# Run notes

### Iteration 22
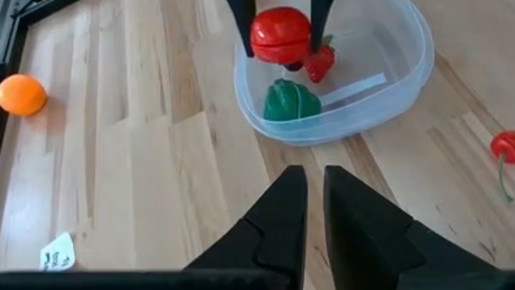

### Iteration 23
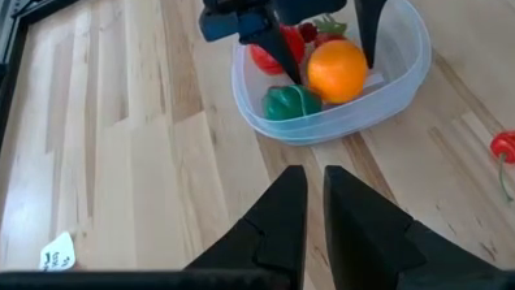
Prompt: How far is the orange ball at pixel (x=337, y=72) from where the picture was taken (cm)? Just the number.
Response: 34.3

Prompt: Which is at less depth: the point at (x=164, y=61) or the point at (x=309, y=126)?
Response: point at (x=309, y=126)

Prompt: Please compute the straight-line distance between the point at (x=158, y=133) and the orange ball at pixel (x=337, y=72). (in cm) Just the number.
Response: 20.7

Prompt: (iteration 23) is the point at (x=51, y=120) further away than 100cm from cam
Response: no

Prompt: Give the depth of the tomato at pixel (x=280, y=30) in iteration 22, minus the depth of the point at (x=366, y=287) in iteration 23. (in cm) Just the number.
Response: 25.0

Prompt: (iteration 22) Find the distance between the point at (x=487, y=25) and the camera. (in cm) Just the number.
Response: 36.2

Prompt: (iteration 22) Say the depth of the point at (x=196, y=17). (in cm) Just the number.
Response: 54.4

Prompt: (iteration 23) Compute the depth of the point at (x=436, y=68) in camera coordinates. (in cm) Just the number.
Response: 35.9

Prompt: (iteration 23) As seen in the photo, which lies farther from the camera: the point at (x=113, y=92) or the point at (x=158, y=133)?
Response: point at (x=113, y=92)

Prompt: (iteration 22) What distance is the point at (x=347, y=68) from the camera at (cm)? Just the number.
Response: 39.5

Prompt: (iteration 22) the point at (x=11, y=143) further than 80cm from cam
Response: no

